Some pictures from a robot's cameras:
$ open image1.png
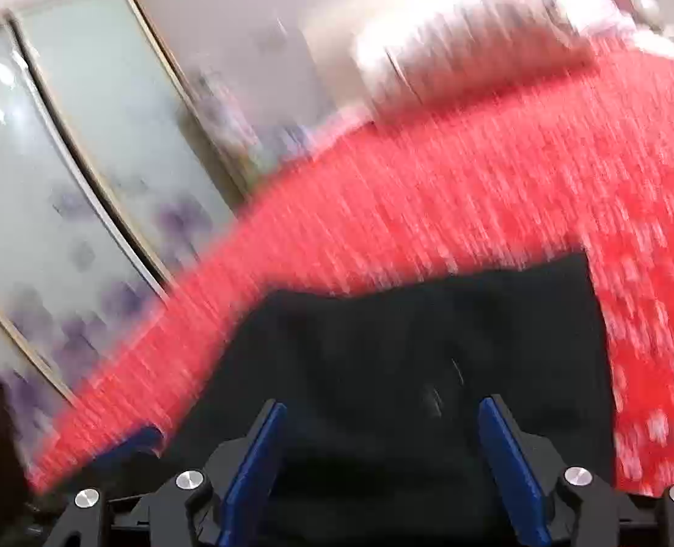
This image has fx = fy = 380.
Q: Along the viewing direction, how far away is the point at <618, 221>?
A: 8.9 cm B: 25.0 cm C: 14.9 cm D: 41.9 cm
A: B
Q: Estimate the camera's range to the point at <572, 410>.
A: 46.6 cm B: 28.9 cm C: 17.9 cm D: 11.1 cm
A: D
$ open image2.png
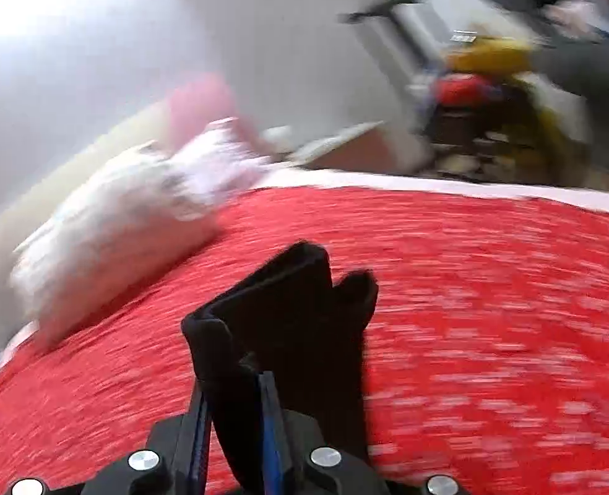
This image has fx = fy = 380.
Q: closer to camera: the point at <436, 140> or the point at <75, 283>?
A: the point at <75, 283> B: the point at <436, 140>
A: A
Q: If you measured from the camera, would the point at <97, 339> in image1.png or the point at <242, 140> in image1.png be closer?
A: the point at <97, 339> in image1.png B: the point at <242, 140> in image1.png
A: A
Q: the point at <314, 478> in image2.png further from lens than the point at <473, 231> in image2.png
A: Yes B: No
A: B
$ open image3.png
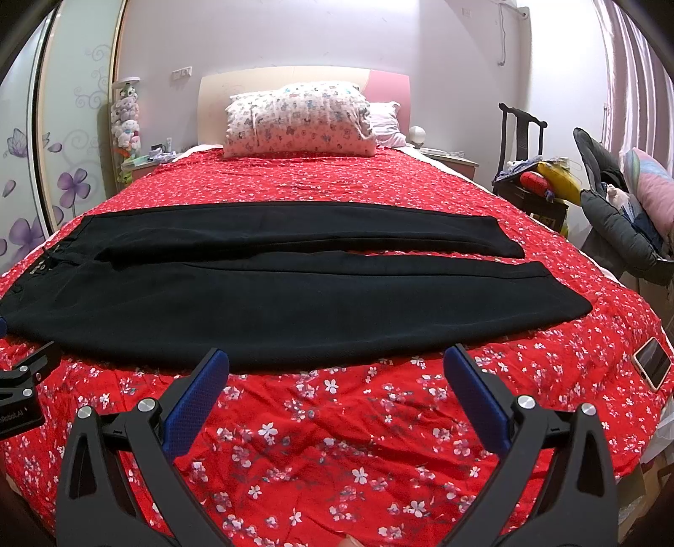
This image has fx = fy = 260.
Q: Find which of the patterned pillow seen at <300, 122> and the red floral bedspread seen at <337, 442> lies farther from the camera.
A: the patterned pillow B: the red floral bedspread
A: A
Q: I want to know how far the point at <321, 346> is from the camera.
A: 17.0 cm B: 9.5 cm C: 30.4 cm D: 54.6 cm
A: A
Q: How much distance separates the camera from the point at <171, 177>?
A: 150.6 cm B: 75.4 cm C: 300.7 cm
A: B
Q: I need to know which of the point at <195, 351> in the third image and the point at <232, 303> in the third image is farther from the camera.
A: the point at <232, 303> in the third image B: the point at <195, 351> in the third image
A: A
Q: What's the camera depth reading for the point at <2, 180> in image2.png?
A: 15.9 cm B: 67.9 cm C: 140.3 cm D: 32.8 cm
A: C
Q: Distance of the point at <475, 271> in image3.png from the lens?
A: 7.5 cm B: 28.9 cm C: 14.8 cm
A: B
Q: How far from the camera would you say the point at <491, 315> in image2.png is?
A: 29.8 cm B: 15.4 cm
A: A
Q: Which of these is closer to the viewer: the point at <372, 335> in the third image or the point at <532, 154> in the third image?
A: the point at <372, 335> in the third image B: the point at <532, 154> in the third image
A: A
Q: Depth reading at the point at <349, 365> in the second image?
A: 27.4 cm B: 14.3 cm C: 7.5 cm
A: B
